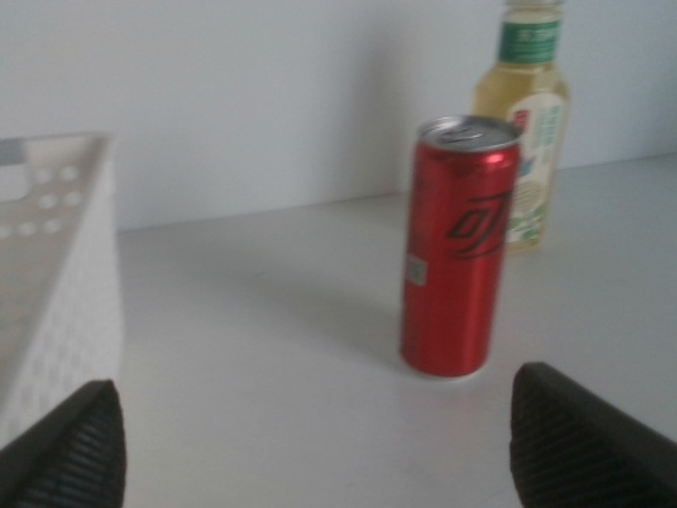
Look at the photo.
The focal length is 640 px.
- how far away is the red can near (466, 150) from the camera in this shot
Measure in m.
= 0.318
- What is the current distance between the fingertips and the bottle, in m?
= 0.399
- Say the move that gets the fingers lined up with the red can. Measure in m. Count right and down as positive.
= 0.078, -0.006
